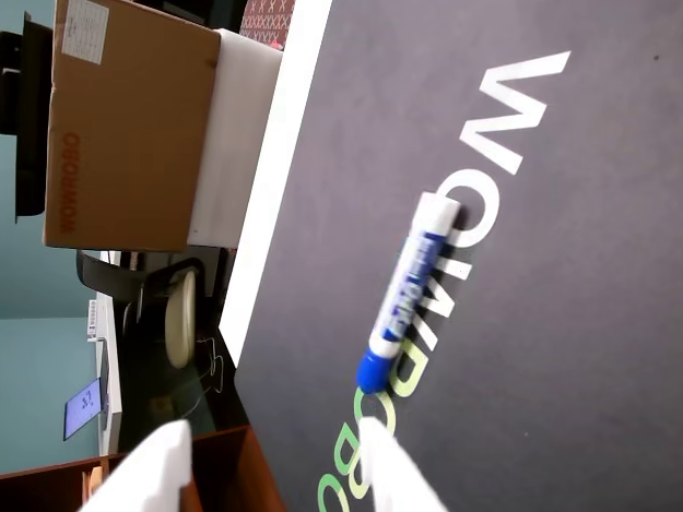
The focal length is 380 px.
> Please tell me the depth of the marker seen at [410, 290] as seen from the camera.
Maybe 20.1cm.
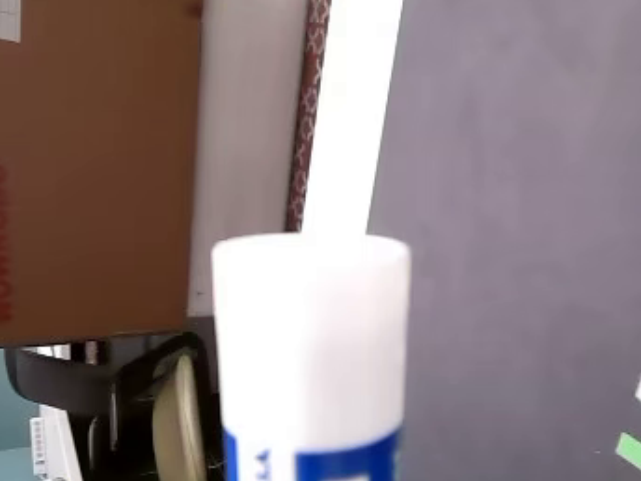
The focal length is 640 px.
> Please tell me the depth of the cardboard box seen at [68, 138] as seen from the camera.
Maybe 68.5cm.
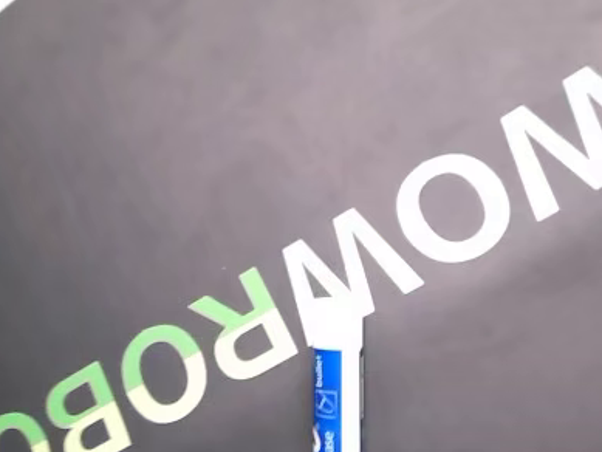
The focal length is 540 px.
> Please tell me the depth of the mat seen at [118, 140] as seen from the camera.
Maybe 24.6cm.
